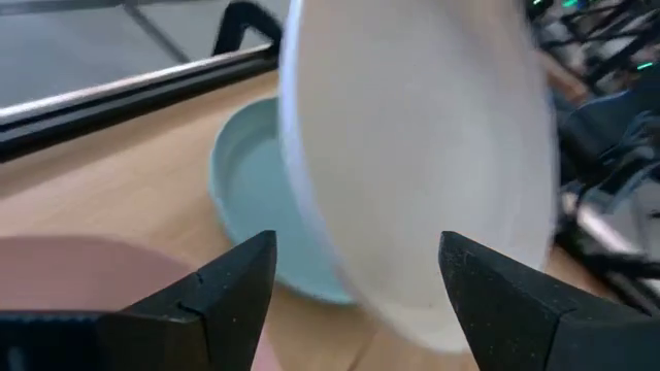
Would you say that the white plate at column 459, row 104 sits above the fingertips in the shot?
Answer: Yes.
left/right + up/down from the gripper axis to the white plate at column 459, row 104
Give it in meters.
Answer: You'd move 0.065 m to the right and 0.035 m up.
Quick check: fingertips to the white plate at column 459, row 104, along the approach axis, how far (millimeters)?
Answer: Still 107 mm.
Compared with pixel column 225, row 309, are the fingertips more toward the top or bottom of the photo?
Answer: The fingertips are closer to the top edge than pixel column 225, row 309.
